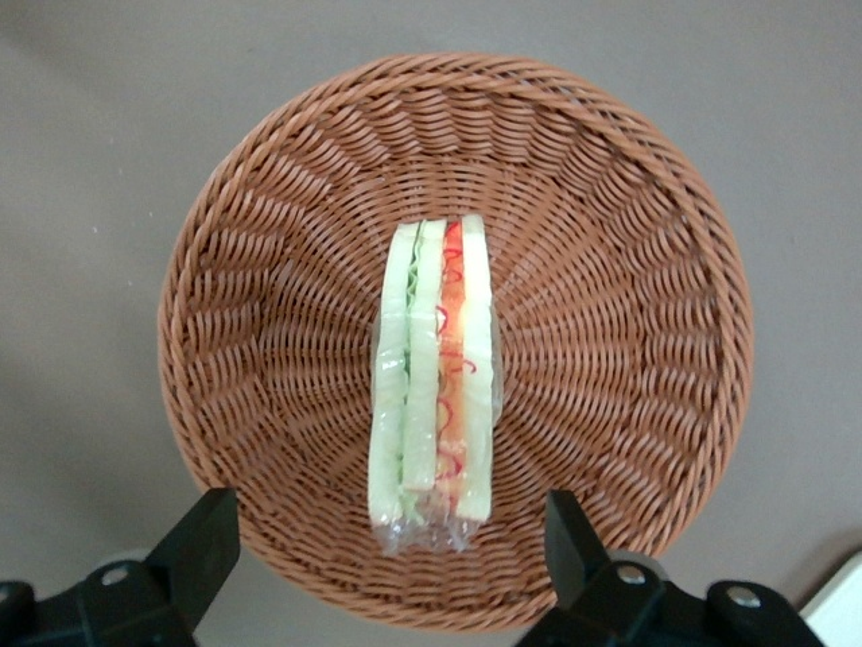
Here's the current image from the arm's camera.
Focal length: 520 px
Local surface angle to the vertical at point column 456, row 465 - 57°
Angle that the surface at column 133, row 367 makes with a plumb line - 90°
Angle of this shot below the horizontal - 81°
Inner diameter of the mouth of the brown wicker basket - 10.7 inches
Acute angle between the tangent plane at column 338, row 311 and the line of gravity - 86°
